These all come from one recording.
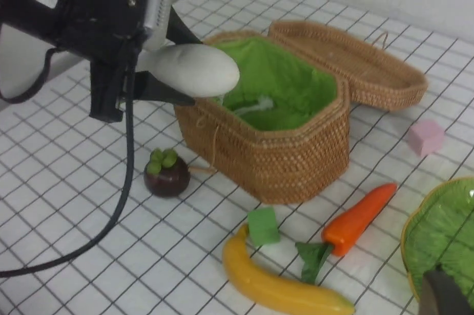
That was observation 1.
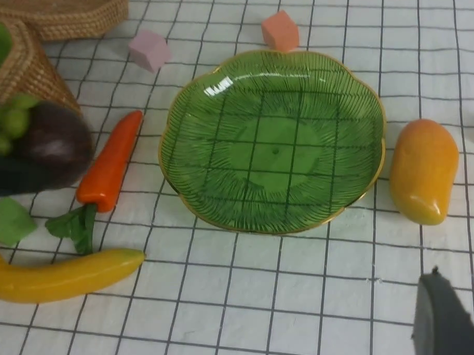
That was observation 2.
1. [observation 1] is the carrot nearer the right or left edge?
right
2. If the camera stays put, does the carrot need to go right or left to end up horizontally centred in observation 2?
right
